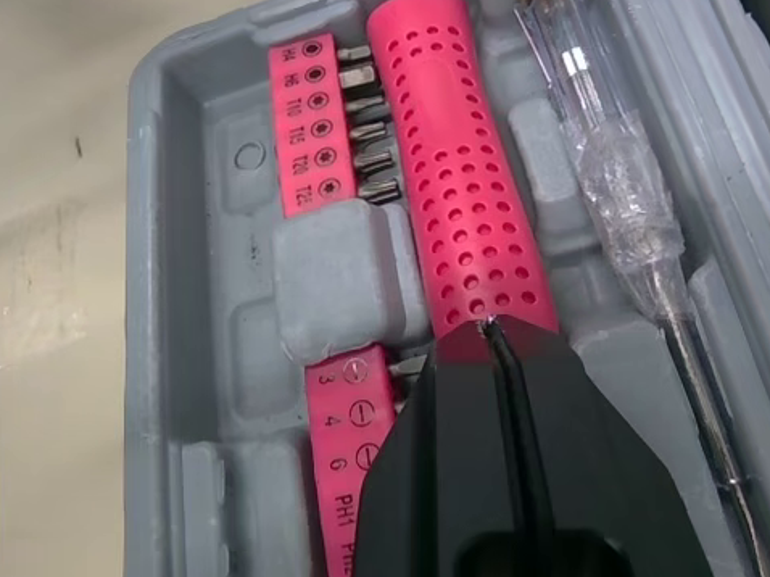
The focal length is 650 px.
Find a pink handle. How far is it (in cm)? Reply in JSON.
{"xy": [482, 269], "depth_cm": 11.6}
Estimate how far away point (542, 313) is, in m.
0.11
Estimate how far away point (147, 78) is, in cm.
14.9
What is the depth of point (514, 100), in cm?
14.2
